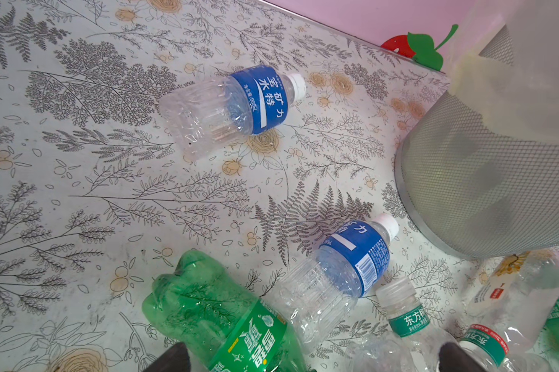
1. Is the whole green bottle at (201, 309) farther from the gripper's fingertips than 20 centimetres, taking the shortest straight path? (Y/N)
N
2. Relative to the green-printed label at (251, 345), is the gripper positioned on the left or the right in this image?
right
